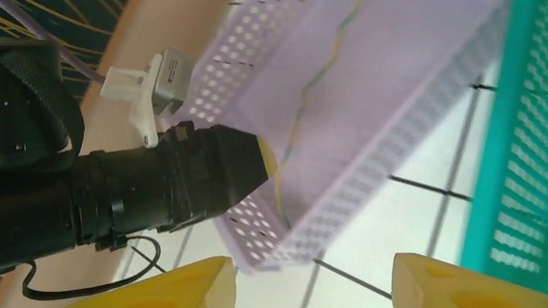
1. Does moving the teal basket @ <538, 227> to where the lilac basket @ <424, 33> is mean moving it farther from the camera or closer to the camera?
farther
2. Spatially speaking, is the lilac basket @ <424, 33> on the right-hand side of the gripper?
Yes
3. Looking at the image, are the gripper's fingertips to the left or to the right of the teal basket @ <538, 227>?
left
